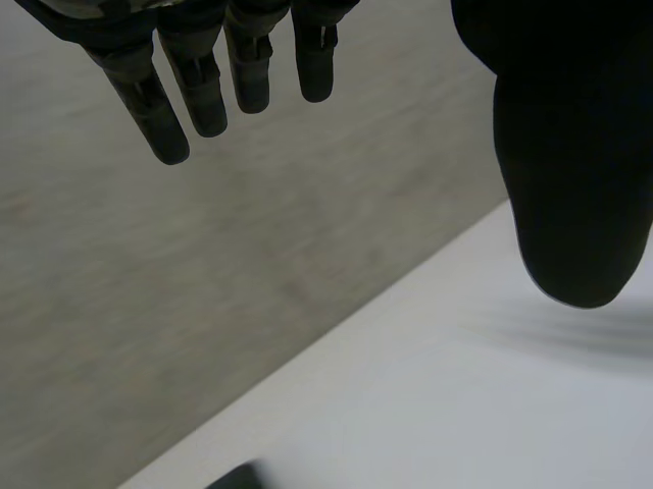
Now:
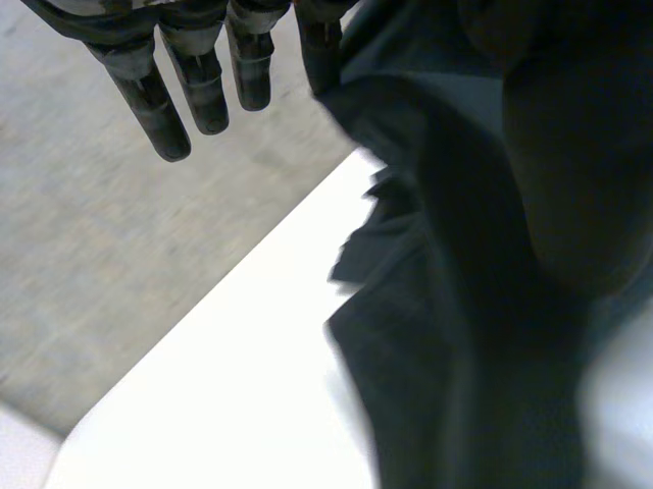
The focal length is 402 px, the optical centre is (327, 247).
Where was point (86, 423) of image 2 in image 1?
out of view
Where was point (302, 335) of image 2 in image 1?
out of view
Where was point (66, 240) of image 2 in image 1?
[46, 344]
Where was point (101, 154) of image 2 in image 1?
[122, 253]
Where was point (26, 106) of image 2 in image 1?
[59, 188]
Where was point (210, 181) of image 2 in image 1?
[229, 304]
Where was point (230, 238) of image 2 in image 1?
[233, 370]
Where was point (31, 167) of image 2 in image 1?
[38, 253]
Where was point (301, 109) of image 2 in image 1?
[335, 247]
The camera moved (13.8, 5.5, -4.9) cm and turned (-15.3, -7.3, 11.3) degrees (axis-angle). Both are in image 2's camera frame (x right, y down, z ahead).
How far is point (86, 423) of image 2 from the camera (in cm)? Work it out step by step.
In image 1: out of view, so can't triangulate
Depth by eye ≈ 65.4 cm
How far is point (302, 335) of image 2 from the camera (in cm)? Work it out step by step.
In image 1: out of view, so can't triangulate
Depth by eye ≈ 37.6 cm
